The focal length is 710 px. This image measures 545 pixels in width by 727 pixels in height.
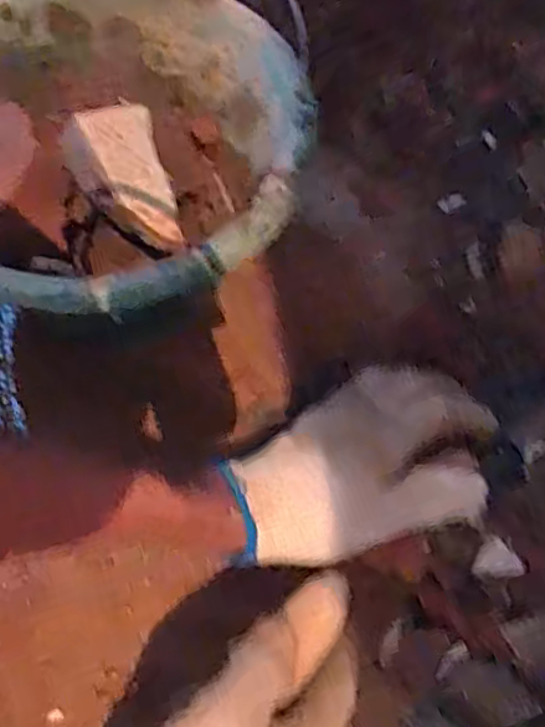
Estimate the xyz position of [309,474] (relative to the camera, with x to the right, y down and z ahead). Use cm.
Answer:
(2.1, 6.4, 41.6)

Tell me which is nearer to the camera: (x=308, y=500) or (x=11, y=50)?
(x=308, y=500)

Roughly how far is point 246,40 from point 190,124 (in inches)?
2.68

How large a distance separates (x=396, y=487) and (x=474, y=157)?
1.082 feet

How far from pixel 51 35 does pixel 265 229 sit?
0.228 metres

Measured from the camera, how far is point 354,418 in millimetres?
439

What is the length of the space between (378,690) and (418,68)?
1.611 ft

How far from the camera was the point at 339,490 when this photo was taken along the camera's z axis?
0.410 meters

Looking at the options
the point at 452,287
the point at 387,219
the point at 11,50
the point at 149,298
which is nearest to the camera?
the point at 149,298

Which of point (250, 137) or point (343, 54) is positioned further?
point (343, 54)

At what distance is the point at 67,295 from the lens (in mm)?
383

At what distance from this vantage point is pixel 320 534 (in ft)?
1.320

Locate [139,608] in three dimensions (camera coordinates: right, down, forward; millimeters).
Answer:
(-88, 162, 465)

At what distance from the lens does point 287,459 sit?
42.4 centimetres

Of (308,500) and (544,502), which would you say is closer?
(308,500)

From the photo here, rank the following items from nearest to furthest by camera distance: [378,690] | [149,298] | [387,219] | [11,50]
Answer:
[149,298] → [378,690] → [11,50] → [387,219]

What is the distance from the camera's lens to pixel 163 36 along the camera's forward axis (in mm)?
505

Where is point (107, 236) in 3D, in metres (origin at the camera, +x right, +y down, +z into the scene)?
(-0.113, -0.086, 0.479)

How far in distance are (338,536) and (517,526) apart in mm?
127

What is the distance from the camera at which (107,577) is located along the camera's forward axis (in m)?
0.472

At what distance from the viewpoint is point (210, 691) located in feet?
1.071

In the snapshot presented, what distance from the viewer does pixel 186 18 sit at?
1.643 ft

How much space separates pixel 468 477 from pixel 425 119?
13.77 inches
